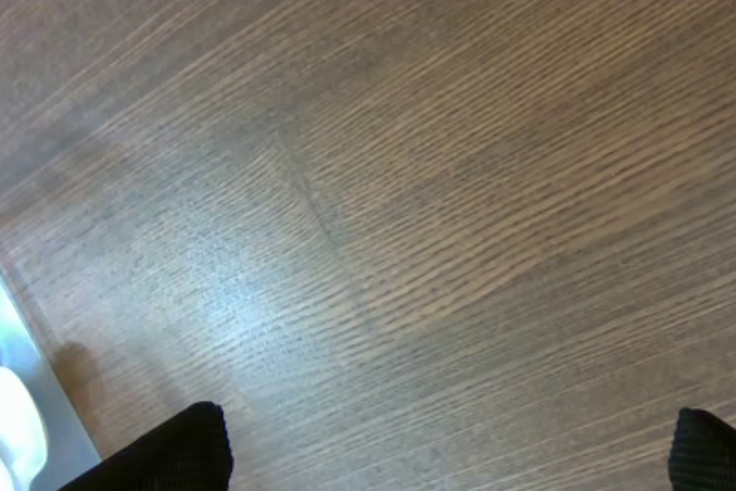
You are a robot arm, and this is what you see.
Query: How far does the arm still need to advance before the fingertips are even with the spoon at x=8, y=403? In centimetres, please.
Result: 14.0
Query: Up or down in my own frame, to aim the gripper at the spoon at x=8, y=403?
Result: down
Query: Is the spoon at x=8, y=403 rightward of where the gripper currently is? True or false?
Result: false
